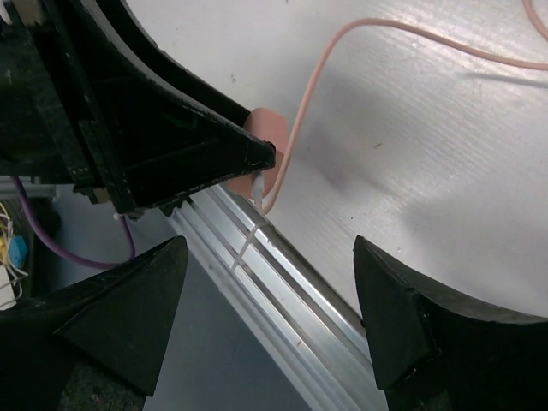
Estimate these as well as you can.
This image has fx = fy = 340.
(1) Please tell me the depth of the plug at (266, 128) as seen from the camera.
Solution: Around 210 millimetres.
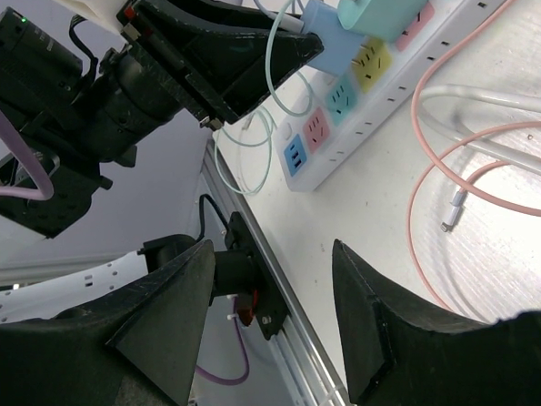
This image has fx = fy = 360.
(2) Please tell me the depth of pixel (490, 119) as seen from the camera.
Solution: Around 221 millimetres.
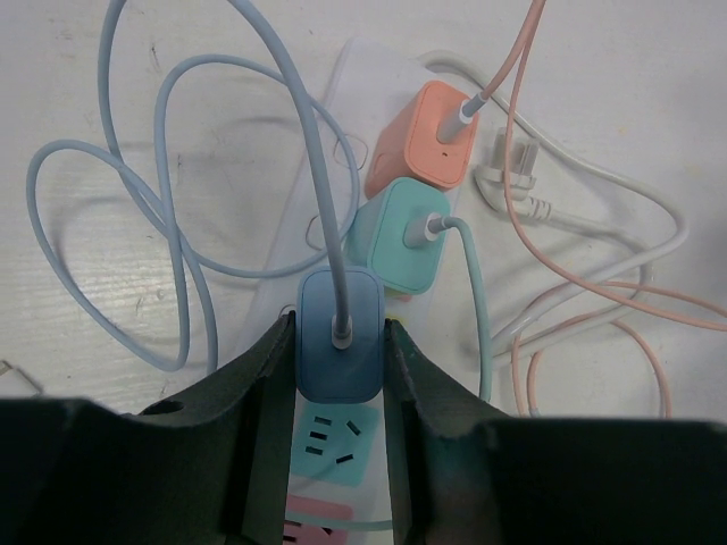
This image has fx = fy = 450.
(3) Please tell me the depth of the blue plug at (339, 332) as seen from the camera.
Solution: Around 130 millimetres.
